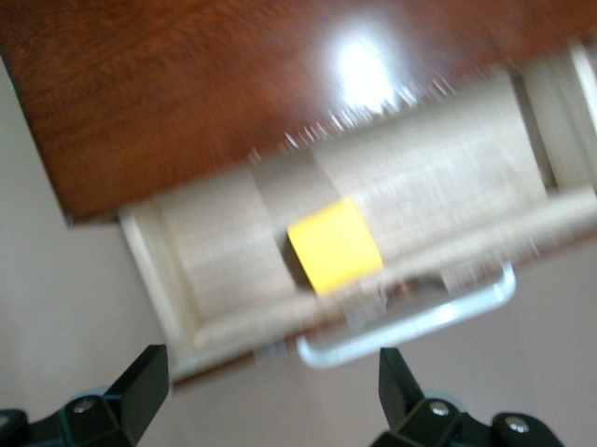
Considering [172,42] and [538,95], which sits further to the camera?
[538,95]

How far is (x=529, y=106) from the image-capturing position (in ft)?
0.962

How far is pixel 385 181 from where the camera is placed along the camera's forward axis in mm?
293

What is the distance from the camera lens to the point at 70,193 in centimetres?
21.6

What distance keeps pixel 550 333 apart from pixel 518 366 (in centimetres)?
5.3

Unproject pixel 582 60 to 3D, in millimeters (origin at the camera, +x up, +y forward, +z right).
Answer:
(116, 252, 198)

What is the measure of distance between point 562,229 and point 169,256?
0.276 m

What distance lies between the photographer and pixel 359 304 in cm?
24.3

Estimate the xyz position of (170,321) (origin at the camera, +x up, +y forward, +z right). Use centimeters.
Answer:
(-6.6, 24.5, -8.9)

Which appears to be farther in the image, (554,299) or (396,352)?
(554,299)

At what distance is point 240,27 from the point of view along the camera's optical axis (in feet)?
0.691

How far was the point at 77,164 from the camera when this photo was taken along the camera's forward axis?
215 mm

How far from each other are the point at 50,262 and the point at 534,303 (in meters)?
0.558

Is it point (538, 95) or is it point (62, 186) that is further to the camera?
point (538, 95)

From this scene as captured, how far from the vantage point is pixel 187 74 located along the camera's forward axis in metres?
0.212

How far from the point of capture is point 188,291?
0.941 feet

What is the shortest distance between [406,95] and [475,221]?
137mm
